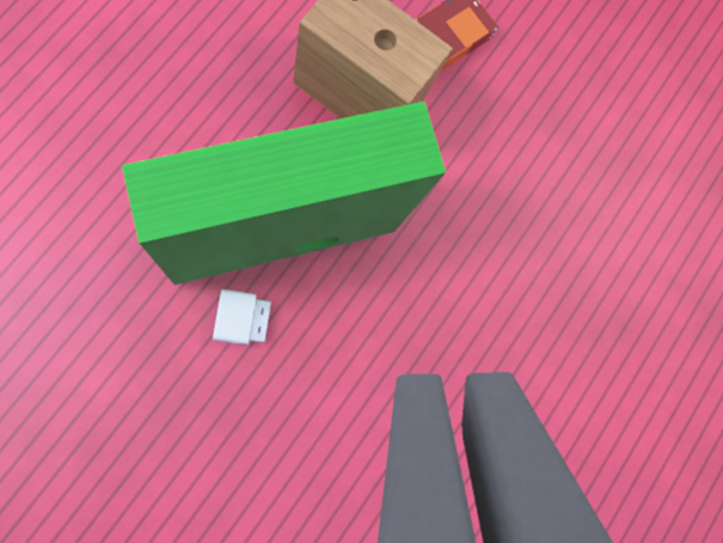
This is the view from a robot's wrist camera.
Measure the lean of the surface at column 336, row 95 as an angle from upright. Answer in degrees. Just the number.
0
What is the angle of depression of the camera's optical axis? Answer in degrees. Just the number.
77
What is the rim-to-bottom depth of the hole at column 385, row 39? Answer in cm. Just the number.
1
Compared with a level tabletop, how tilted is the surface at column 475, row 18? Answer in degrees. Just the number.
0
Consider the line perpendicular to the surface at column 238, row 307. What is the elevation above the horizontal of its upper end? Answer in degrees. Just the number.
90
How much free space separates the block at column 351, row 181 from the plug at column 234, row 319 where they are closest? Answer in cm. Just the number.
1
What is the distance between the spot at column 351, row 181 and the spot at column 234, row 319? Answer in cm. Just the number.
14
